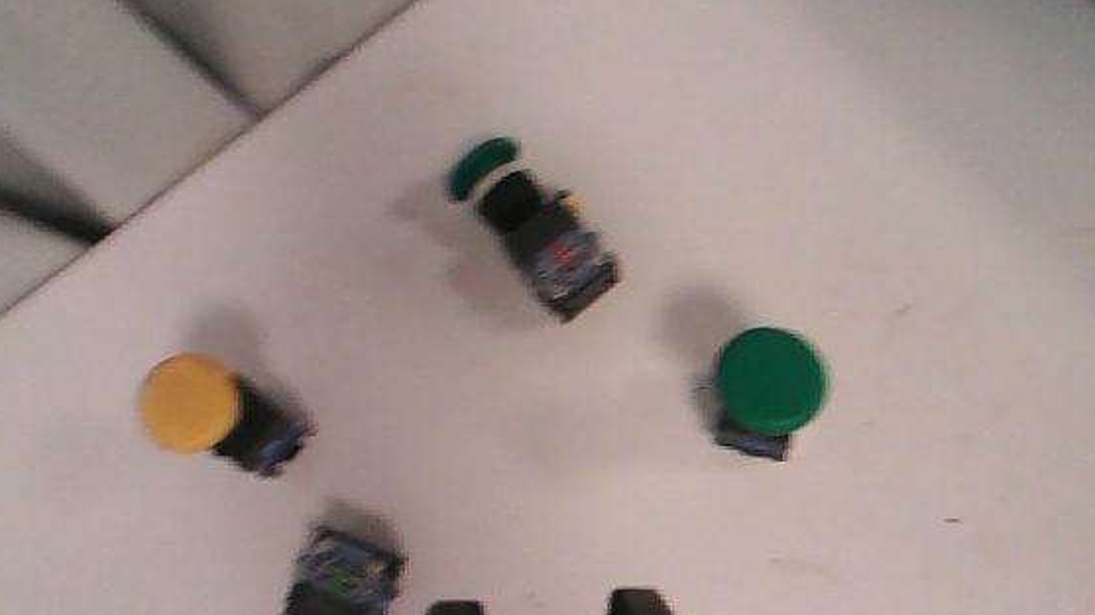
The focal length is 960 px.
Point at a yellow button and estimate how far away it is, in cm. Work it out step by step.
Pixel: (191, 399)
Opposite edges: (140, 403), (240, 403)
Apparent size = 240 - 140 = 100 px
True size: about 3.7 cm
Distance = focal length * true size / apparent size = 960 * 3.7 / 100 = 35.5 cm
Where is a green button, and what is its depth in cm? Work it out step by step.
Pixel: (769, 374)
Opposite edges: (716, 382), (826, 382)
Apparent size = 826 - 716 = 110 px
True size: about 3.7 cm
Distance = focal length * true size / apparent size = 960 * 3.7 / 110 = 32.3 cm
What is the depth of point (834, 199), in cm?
41.4
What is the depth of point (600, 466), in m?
0.410
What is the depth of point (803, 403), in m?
0.327
